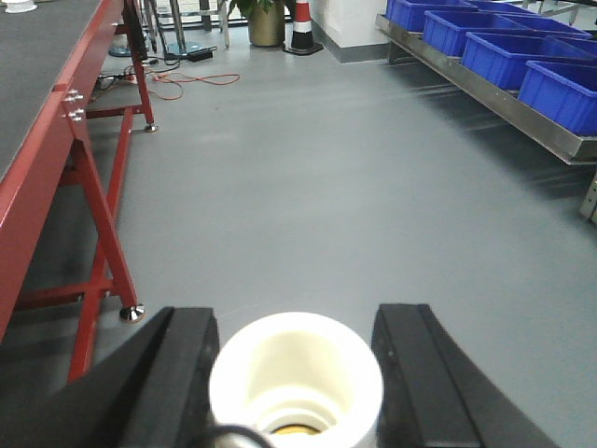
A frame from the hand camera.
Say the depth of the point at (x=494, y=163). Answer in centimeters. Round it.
Maybe 218 centimeters.
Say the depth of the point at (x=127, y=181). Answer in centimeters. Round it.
Maybe 213 centimeters.
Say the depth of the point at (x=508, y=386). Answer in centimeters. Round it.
Maybe 129 centimeters.
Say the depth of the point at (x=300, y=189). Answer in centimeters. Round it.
Maybe 205 centimeters.
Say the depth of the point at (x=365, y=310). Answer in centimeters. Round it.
Maybe 150 centimeters.
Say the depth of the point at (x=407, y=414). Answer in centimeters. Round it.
Maybe 8 centimeters.
